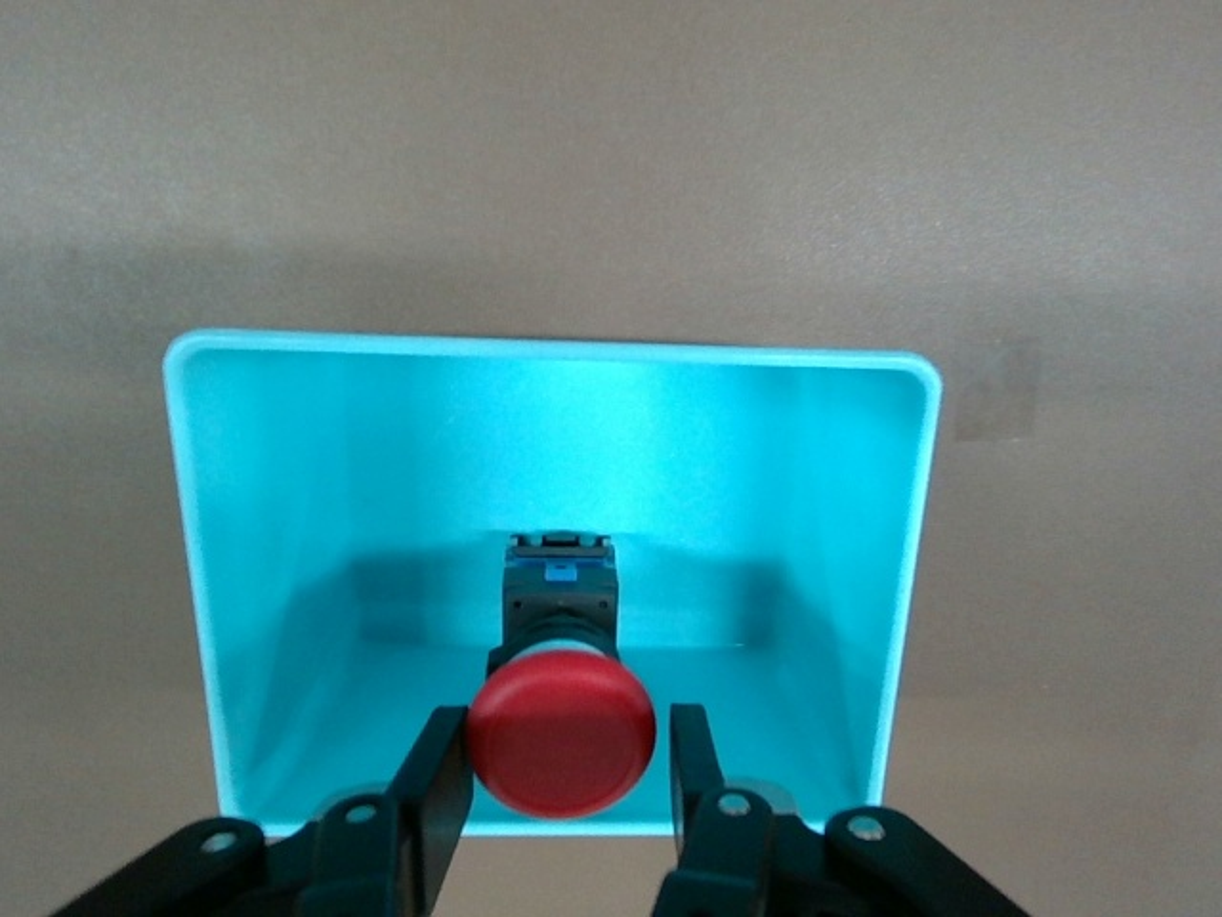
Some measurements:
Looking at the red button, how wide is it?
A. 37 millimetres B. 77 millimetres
A
